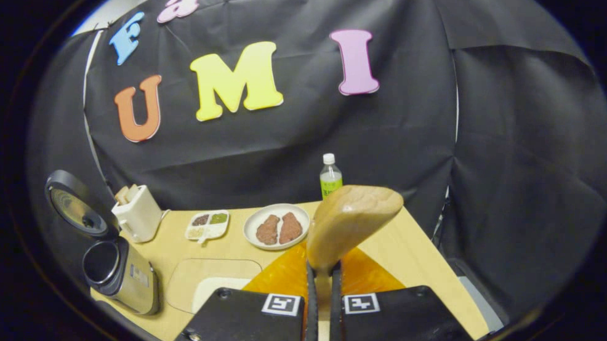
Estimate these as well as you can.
Seen from the camera, pixel (284, 91) lies at a depth of twenty-six inches.
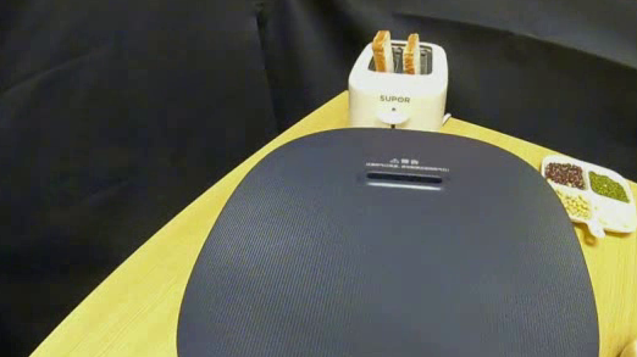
Seen from the camera, pixel (475, 324) lies at a depth of six inches.
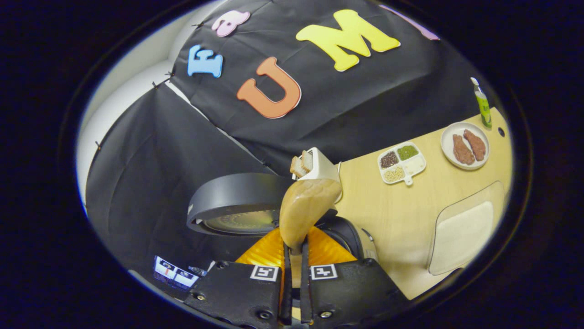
Seen from the camera, pixel (360, 63) lies at a depth of fourteen inches.
